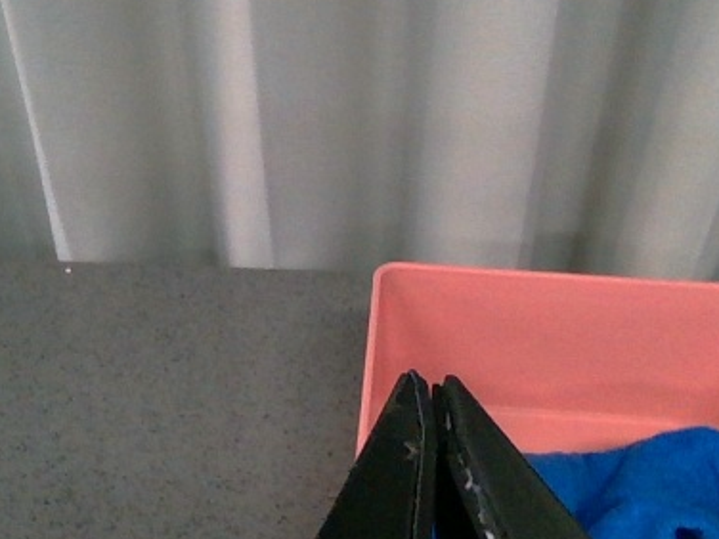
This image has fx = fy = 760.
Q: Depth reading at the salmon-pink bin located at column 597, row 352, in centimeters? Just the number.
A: 46.7
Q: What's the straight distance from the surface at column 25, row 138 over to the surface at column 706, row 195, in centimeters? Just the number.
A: 50.6
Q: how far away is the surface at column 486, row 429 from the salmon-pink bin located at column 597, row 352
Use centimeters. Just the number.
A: 40.3
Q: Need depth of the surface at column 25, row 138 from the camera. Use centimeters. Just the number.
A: 57.0
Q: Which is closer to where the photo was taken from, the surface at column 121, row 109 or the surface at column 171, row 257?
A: surface at column 121, row 109
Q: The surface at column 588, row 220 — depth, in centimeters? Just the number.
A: 61.3
